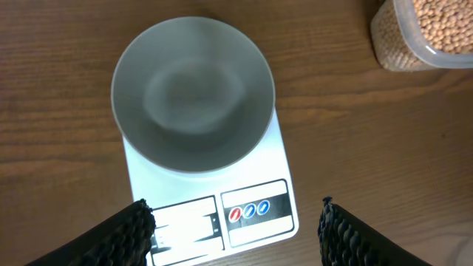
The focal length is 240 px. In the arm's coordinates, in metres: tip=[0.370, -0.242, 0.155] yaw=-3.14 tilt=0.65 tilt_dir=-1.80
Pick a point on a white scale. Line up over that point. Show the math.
White scale: at (225, 211)
Where the gripper would land: (212, 192)
Gap right in the image ~ 0.014 m
Gap up in the image ~ -0.018 m
Image right, in the arm's axes = (cos(yaw), sin(yaw)) = (cos(-3.14), sin(-3.14)) = (-1.000, -0.002)
Image up, in the arm's axes = (-sin(yaw), cos(yaw)) = (0.002, -1.000)
Move = gap right * image right + gap up * image up = 0.014 * (-1.000, -0.002) + (-0.018) * (0.002, -1.000) = (-0.014, 0.018) m
Target = tip + move = (0.370, -0.242) + (-0.014, 0.018) = (0.356, -0.224) m
Length of the move = sqrt((-0.014)**2 + 0.018**2) = 0.023 m
Already lined up (within 0.02 m)? 0.023 >= 0.02, so no
